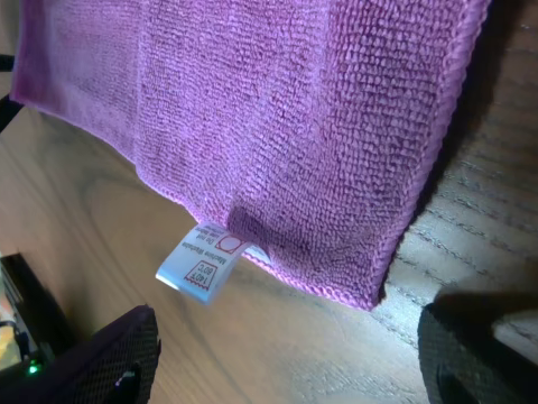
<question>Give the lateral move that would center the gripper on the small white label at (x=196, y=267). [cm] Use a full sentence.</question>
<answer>Measured left/right from the fingertips, the small white label at (x=196, y=267) sits 2.4 centimetres left.</answer>
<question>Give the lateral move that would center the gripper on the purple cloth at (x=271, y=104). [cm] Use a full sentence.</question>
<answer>Measured left/right from the fingertips, the purple cloth sits 0.4 centimetres left.</answer>
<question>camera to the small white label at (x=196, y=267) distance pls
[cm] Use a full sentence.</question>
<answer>The z-distance from the camera to the small white label at (x=196, y=267) is 10.0 centimetres.</answer>
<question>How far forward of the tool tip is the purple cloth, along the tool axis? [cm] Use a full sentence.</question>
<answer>The approach depth from the fingertips to the purple cloth is about 4.2 centimetres.</answer>
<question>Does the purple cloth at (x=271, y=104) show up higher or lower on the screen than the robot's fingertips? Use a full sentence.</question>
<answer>The purple cloth at (x=271, y=104) is higher in the 2D image.</answer>
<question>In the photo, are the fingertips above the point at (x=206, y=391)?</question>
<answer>Yes.</answer>
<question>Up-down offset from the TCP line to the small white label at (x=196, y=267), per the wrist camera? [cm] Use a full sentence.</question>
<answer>In the gripper's frame, the small white label at (x=196, y=267) sits relative to its pointing line, up or down, at 1.3 centimetres up.</answer>
